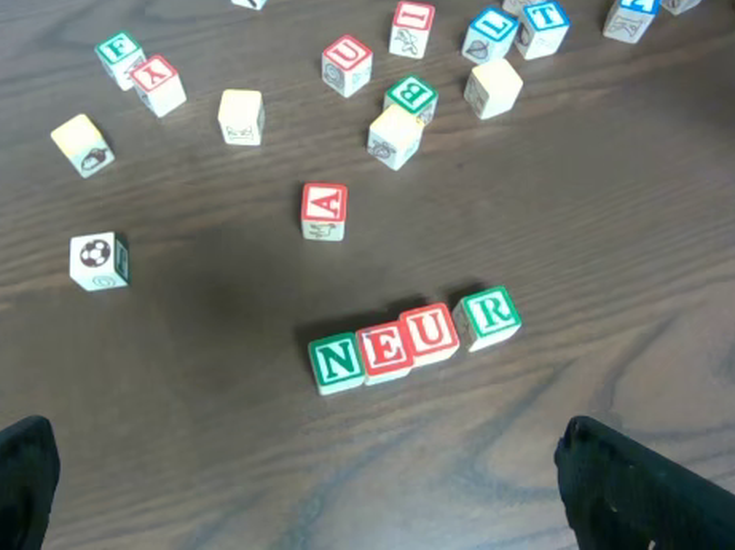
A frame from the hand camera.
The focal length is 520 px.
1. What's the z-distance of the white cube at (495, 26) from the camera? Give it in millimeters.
416 mm
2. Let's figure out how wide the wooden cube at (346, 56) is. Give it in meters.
0.043 m
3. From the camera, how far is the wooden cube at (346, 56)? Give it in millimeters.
411 mm
